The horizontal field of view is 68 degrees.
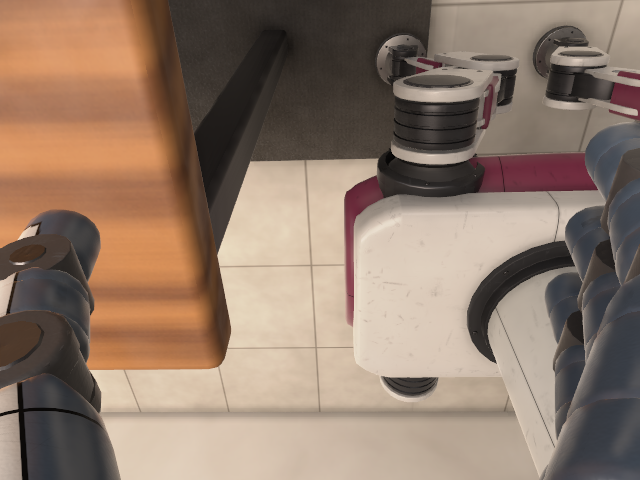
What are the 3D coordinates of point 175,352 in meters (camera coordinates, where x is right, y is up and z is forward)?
(-0.087, -0.068, 0.284)

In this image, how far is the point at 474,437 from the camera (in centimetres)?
145.7

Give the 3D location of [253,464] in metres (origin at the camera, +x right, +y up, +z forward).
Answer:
(-0.199, -0.670, 1.409)

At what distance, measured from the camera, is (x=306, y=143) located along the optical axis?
40.09 inches

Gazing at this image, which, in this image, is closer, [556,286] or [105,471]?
[105,471]

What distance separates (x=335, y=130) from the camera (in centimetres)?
100.0

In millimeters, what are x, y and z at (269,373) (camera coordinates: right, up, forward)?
(-156, -411, 1455)

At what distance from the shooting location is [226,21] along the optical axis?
0.887 metres

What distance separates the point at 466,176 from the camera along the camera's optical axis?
517 millimetres

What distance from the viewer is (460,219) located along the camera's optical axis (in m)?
0.492

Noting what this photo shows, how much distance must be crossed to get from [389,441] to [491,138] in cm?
96.0

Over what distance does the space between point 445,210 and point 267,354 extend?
40.51 inches

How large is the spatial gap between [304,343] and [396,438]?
430mm

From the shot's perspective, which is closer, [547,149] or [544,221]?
[544,221]

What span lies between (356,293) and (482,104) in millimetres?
270

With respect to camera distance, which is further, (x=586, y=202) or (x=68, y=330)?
(x=586, y=202)

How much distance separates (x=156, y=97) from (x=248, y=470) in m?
1.413

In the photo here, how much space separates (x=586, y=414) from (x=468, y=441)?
157.7 cm

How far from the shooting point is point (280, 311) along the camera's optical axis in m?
1.311

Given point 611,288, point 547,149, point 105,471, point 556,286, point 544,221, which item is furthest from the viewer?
point 547,149

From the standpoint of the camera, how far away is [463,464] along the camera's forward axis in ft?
4.547

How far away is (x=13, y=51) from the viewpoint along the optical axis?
0.189m

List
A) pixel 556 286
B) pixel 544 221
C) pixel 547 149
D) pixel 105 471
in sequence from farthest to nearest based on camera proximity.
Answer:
pixel 547 149 > pixel 544 221 > pixel 556 286 > pixel 105 471
